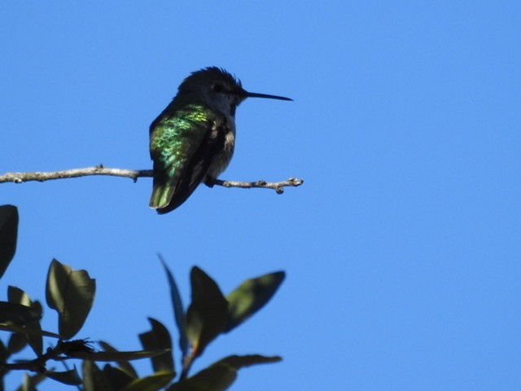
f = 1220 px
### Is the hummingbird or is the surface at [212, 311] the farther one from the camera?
hummingbird

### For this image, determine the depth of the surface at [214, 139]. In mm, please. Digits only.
499

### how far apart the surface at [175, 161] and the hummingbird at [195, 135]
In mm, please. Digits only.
24

